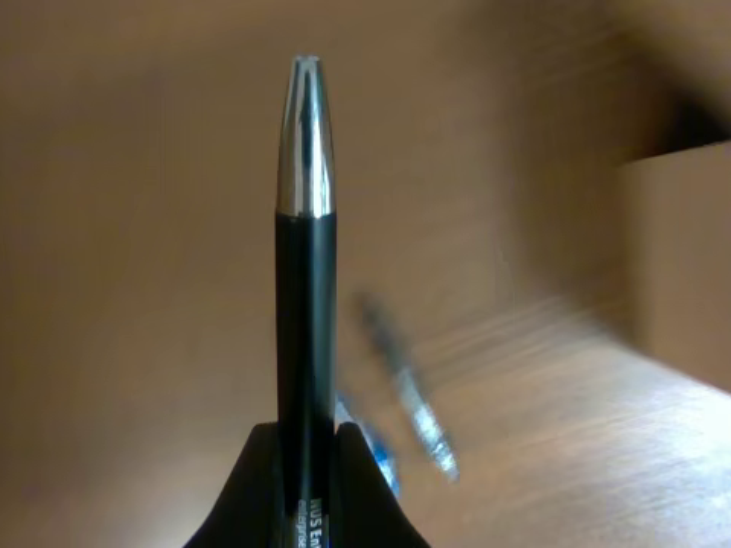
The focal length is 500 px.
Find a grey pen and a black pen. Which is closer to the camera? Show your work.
Grey pen: pixel (376, 318), depth ≈ 34.1 cm
Black pen: pixel (305, 334), depth ≈ 8.1 cm
Comparison: 8.1 < 34.1
Closer: black pen
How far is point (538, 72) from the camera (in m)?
0.324
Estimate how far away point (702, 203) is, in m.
0.262
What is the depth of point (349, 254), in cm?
33.8
